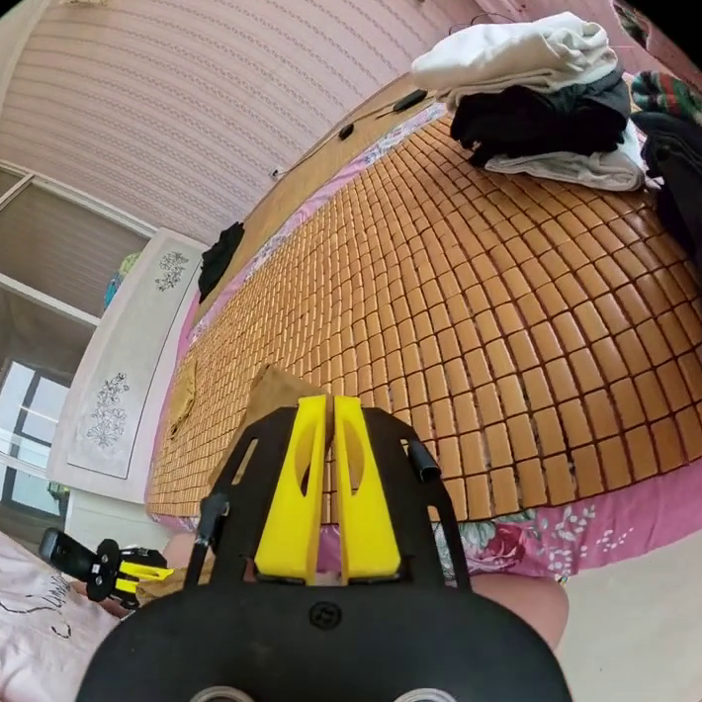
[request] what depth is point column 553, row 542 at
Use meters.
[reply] Approx. 0.155m
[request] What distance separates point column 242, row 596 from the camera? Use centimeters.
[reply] Approx. 3.7cm
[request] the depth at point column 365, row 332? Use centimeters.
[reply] Approx. 40.9cm
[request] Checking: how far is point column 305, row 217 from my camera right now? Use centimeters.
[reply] Approx. 87.4cm
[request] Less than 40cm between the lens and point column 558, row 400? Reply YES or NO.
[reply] YES
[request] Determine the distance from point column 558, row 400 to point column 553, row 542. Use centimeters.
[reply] Approx. 11.9cm
